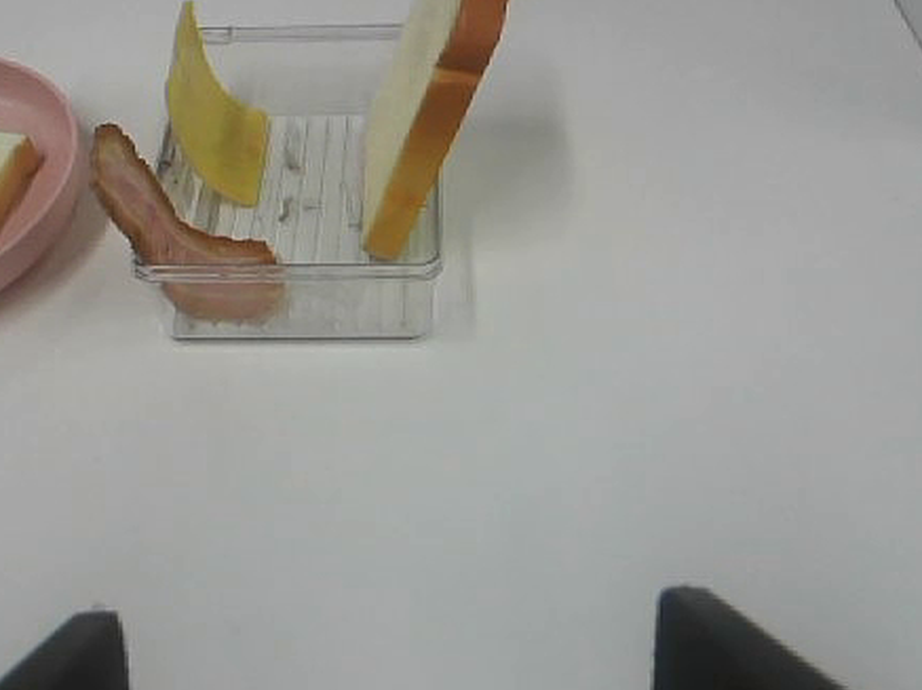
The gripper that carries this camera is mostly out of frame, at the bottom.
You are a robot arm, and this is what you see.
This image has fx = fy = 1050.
The gripper's remaining advance to be level with the bacon located at (133, 199) is 341 mm.
The gripper's remaining advance to be level with the slice located at (456, 15) is 324 mm.
The off-center distance of the slice located at (456, 15) from the gripper centerline is 37 mm to the right.
